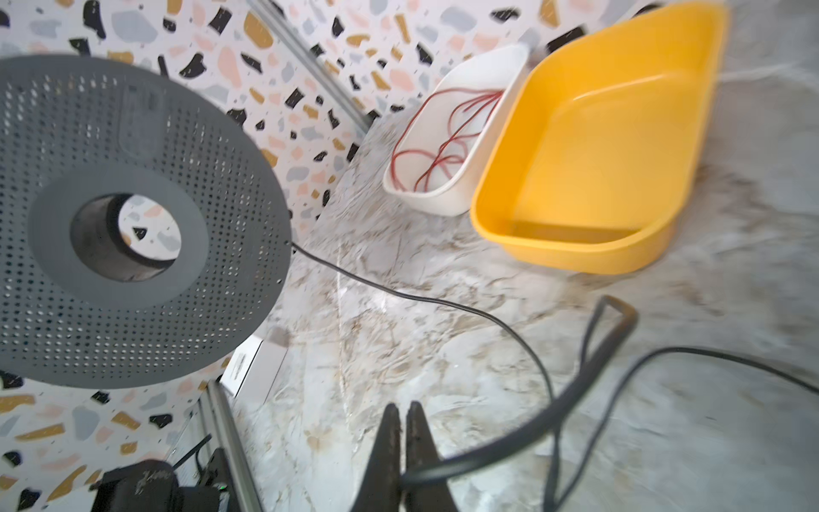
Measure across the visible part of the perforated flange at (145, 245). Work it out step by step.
Actual span ~ 19.3 cm
Edges: (145, 71), (145, 384)
Span in the image = 384 - 71 = 313 px
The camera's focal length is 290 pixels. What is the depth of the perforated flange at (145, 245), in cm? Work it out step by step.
Depth = focal length * actual span / span in the image = 290 * 19.3 / 313 = 17.9 cm
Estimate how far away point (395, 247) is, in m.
0.457
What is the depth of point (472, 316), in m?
0.313
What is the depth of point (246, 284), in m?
0.217
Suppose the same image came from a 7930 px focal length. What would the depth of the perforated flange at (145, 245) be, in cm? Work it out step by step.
Depth = focal length * actual span / span in the image = 7930 * 19.3 / 313 = 489.0 cm
